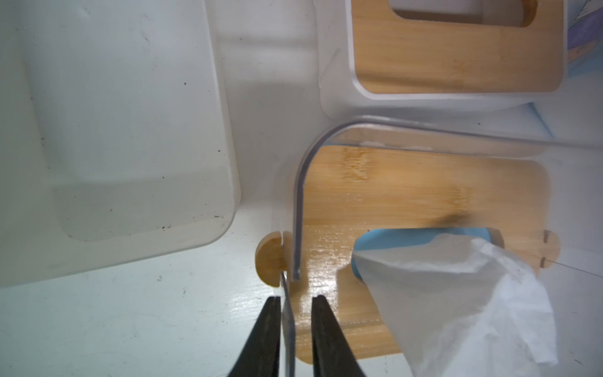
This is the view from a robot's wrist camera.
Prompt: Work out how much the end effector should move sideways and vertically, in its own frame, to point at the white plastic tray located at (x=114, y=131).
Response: 12.8 centimetres to the left, 5.3 centimetres up

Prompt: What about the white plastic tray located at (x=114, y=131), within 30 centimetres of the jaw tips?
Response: Yes

